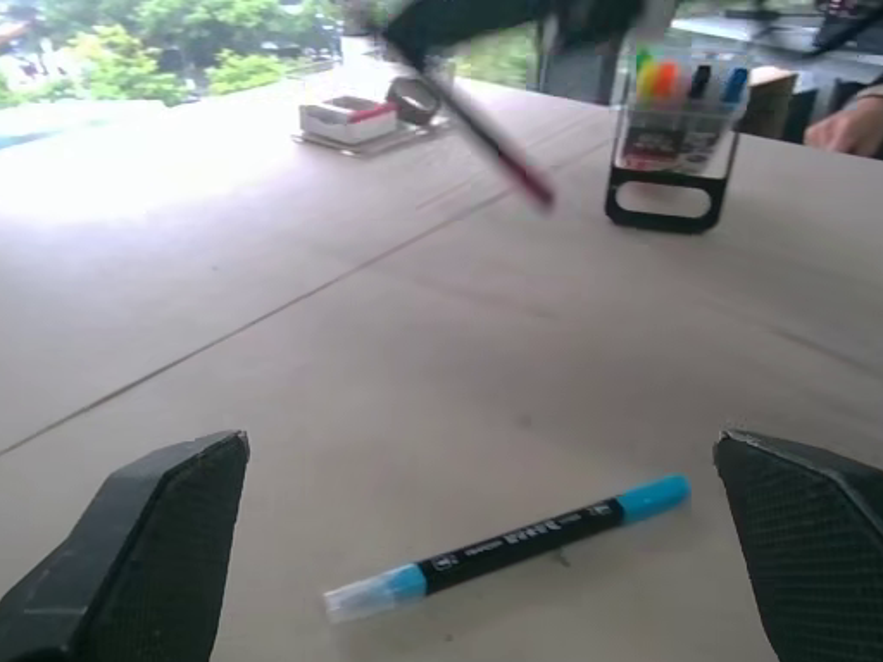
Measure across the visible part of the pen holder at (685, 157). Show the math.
True size ≈ 8.4 cm
Edges: (613, 145), (732, 165)
Size in the image = √((732 − 613)² + (165 − 145)²) = 121 px
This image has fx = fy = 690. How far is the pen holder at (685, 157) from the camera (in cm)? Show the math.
Depth = focal length × true size / size in the image = 690 × 8.4 / 121 = 47.9 cm
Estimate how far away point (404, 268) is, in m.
0.425
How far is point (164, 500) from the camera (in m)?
0.072
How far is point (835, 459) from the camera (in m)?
0.079
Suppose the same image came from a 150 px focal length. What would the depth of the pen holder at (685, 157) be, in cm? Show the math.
Depth = focal length × true size / size in the image = 150 × 8.4 / 121 = 10.4 cm
